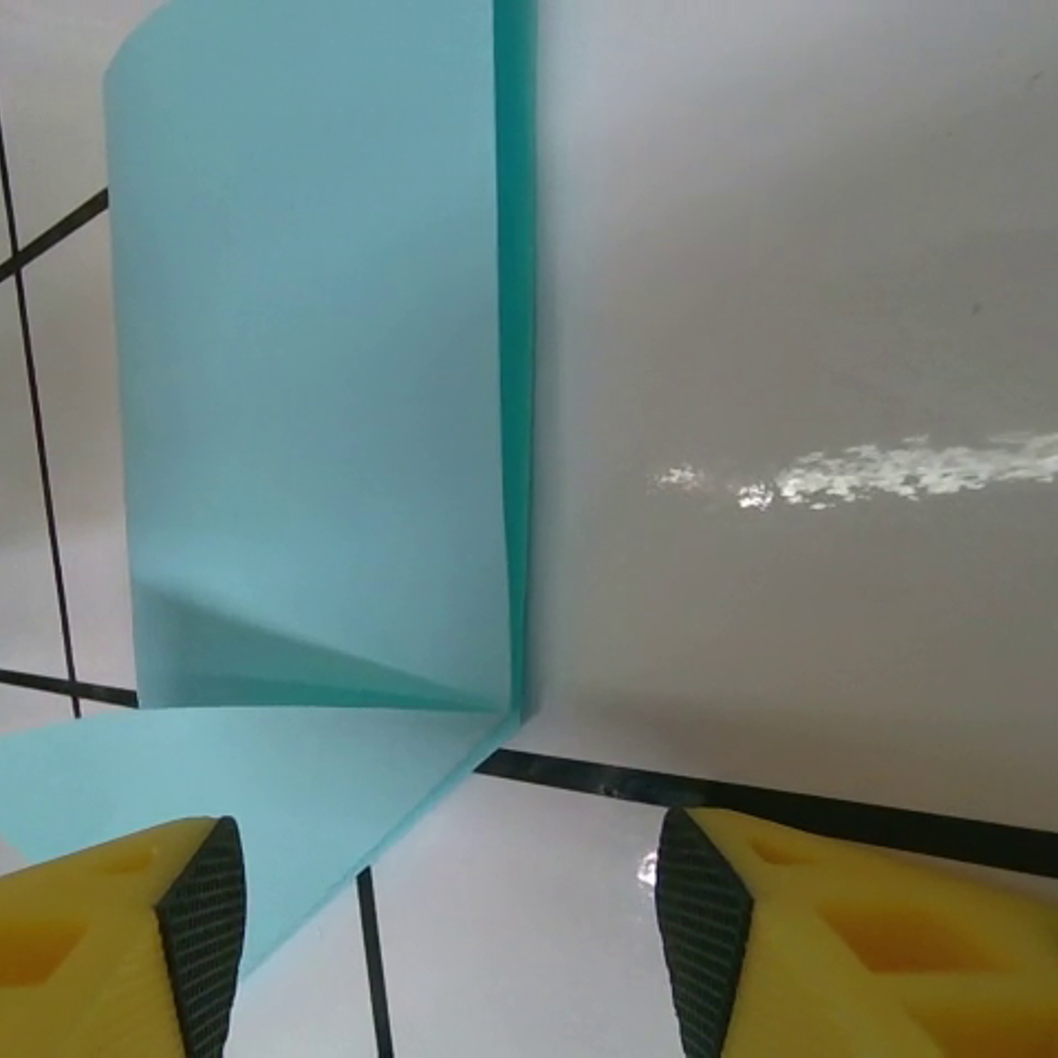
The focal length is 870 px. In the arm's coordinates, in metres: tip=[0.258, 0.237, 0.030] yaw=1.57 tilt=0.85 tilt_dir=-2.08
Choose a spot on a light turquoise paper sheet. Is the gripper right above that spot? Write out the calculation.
Light turquoise paper sheet: pixel (322, 164)
Spot straight below the gripper: (565, 804)
Offset right in the picture ≈ -0.038 m
Offset up in the picture ≈ 0.085 m
Picture right, in the arm's axes = (cos(yaw), sin(yaw)) = (cos(1.57), sin(1.57)) = (0.001, 1.000)
Picture up, in the arm's axes = (-sin(yaw), cos(yaw)) = (-1.000, 0.001)
Move = offset right × picture right + offset up × picture up = -0.038 × (0.001, 1.000) + 0.085 × (-1.000, 0.001) = (-0.085, -0.038) m
New position = tip + move = (0.258, 0.237) + (-0.085, -0.038) = (0.173, 0.199) m
Length of the move = √((-0.085)² + (-0.038)²) = 0.093 m
Lined up (within 0.02 m)? 0.093 ≥ 0.02, so no
